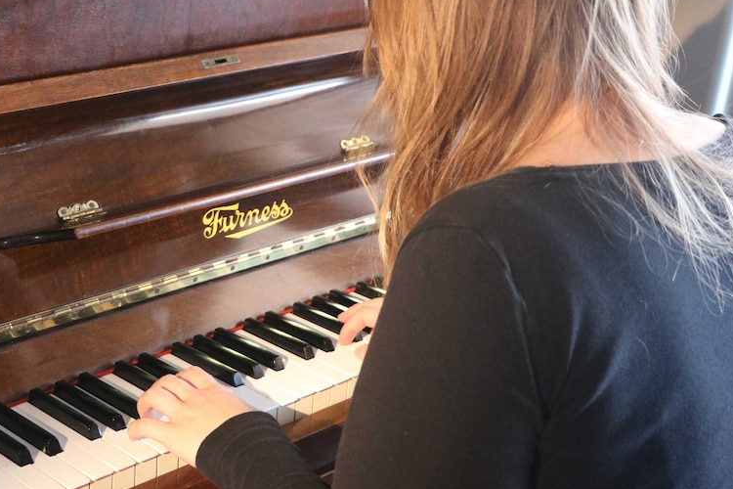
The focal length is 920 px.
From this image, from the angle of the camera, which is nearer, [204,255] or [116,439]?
[116,439]

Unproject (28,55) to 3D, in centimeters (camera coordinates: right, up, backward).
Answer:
(-49, 27, -131)

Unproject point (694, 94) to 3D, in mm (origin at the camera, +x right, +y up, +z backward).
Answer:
(874, 400, -2473)

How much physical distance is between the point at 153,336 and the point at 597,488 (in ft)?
2.91

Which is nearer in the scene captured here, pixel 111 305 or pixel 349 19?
pixel 111 305

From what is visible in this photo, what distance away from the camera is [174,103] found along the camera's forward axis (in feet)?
4.97

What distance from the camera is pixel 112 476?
1.20m

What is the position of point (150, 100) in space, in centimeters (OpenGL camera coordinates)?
(-35, 23, -148)

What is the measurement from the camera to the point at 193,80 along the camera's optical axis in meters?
1.48

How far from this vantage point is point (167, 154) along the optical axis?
1.51 metres

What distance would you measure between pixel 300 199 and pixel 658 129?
919mm

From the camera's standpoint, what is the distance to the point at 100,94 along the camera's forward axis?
4.45 ft

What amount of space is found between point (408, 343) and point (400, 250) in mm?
81

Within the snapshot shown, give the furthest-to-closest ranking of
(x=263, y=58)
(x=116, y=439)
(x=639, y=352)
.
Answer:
(x=263, y=58), (x=116, y=439), (x=639, y=352)

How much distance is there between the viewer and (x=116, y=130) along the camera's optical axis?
1.45m

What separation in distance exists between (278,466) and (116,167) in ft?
2.17

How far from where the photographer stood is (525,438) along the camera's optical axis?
765 mm

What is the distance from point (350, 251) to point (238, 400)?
742 mm

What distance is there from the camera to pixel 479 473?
0.76 m

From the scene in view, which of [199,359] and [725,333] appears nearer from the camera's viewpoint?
[725,333]

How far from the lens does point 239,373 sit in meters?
1.44

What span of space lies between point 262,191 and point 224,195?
0.25ft

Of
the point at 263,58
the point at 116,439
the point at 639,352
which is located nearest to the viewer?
the point at 639,352
